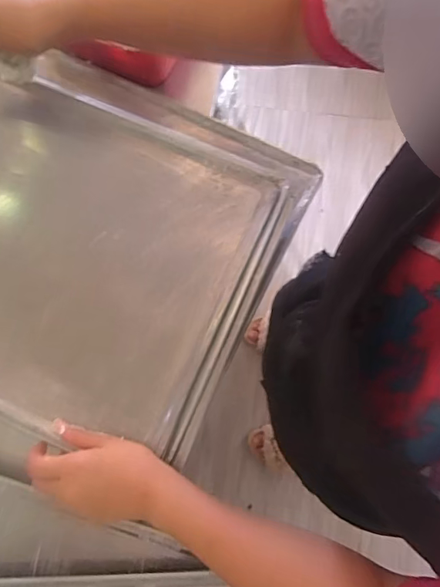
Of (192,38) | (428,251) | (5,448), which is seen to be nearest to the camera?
(428,251)

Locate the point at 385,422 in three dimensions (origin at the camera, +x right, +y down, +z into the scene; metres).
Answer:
(0.084, 0.067, 0.229)

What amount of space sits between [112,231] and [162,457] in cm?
23.6

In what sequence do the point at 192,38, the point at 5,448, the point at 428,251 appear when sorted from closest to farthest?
the point at 428,251 → the point at 192,38 → the point at 5,448

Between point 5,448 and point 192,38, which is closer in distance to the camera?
point 192,38

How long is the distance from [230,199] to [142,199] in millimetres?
94

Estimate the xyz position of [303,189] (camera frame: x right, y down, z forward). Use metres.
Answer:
(0.094, -0.119, 0.512)

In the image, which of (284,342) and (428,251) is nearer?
(428,251)

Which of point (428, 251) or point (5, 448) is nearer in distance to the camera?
point (428, 251)

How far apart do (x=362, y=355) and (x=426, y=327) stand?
0.047 metres

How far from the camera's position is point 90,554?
16.89 inches

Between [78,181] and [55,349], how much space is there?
0.185 metres

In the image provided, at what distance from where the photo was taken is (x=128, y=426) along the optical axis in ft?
1.381

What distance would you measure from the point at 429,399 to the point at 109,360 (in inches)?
12.02

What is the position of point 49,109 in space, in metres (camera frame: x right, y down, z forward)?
(-0.192, -0.203, 0.481)

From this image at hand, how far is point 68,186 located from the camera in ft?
1.554

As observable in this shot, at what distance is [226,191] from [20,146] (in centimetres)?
23.4

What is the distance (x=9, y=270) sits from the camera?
448 mm

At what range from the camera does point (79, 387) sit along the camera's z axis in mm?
426

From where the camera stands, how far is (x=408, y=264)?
0.734 feet

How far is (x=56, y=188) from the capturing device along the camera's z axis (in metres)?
0.472

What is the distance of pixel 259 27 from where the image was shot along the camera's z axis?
14.50 inches

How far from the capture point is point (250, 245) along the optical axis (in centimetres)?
45.5
